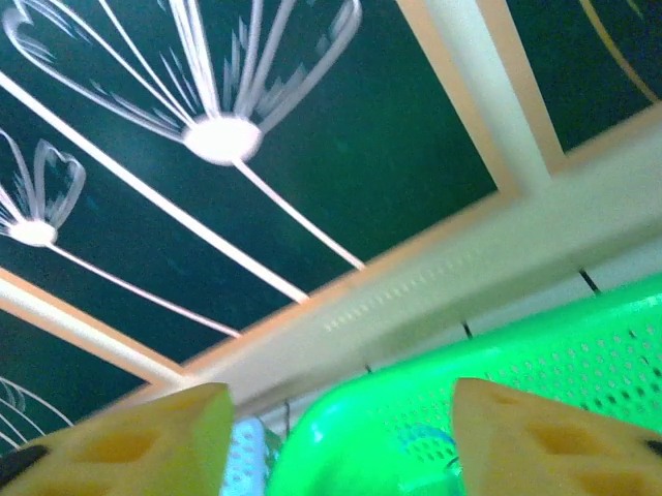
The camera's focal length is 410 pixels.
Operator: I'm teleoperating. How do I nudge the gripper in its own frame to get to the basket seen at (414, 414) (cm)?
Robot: right: 5.0cm / down: 13.2cm / forward: 11.4cm
